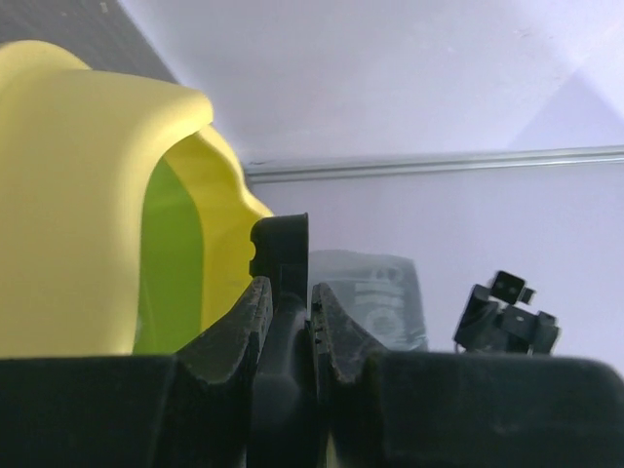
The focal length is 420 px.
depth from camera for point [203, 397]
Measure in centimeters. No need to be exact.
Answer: ~5 centimeters
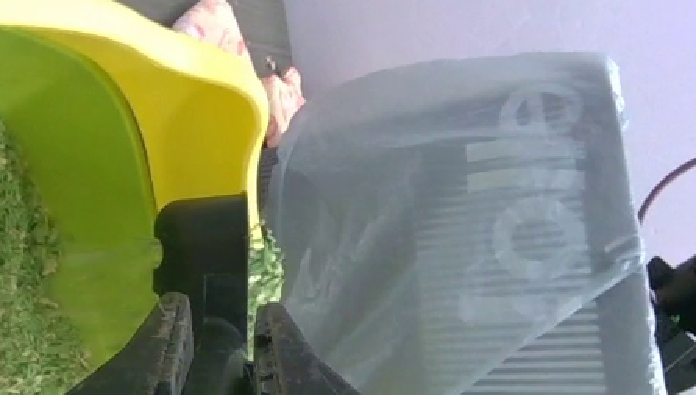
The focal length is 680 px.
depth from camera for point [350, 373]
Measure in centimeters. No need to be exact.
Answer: ~36 centimeters
